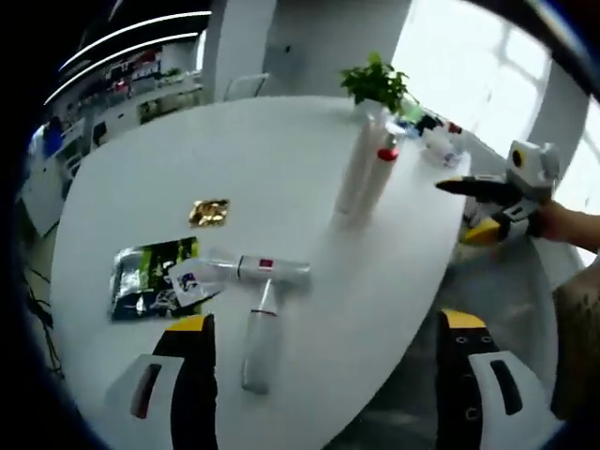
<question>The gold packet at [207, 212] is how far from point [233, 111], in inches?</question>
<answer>Approx. 26.4 inches.</answer>
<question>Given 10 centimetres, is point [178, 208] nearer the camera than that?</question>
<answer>No.</answer>
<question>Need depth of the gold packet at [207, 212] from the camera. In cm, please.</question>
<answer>Approx. 28.5 centimetres.</answer>
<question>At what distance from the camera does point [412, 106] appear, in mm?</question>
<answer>Approx. 1375 millimetres.</answer>
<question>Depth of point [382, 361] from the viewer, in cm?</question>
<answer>Approx. 18.7 centimetres.</answer>
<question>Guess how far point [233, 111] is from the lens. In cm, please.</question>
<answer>Approx. 69.5 centimetres.</answer>
